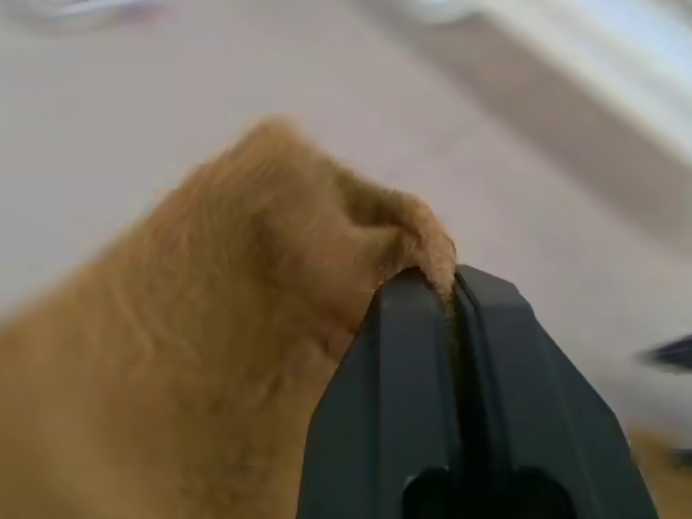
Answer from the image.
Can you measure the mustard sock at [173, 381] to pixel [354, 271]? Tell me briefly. Looks like 4.0cm.
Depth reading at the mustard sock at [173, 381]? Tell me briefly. Depth: 11.1cm.
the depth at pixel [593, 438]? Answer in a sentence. Its depth is about 6.3cm.
